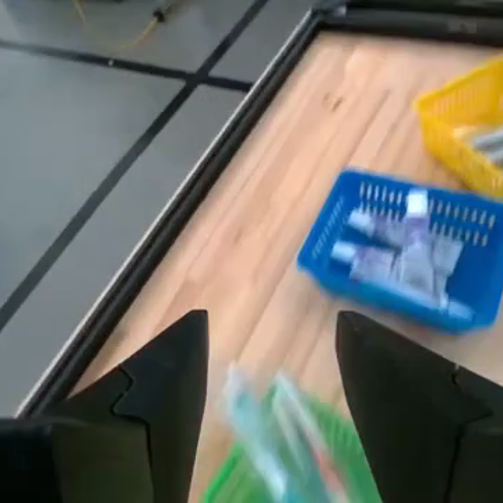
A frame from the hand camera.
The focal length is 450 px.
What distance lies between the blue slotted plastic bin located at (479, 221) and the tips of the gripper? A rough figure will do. Around 34cm
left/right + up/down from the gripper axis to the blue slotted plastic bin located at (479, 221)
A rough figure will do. 20cm to the right and 5cm down
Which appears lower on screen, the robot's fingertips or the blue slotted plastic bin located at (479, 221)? The robot's fingertips
